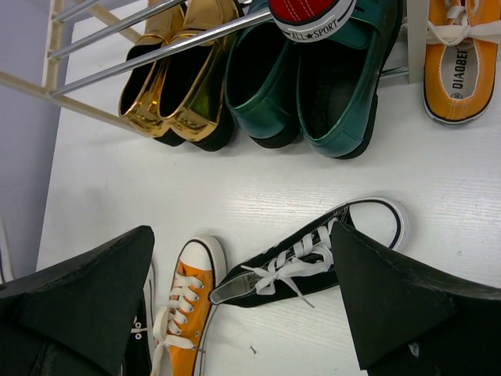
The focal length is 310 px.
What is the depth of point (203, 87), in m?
0.402
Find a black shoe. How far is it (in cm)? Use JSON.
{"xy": [270, 277], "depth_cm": 34.9}
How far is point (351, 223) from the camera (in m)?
0.352
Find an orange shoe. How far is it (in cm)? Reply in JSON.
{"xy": [182, 323], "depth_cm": 41.8}
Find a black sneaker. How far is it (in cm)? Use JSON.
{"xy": [136, 364], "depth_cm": 48.0}
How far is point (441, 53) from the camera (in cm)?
31.9
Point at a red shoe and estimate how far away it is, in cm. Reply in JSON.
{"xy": [307, 21], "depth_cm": 21.6}
